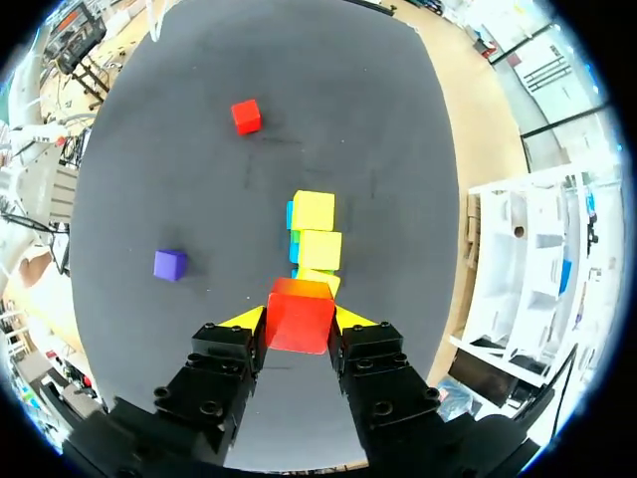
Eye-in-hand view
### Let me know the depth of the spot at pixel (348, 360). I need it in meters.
It's 0.062 meters away.

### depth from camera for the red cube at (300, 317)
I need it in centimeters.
Approximately 8.8 centimeters.

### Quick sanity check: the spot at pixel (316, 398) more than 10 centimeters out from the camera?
yes

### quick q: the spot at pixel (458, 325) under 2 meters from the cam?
yes

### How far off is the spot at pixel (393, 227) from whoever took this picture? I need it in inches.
Depth: 10.4 inches.

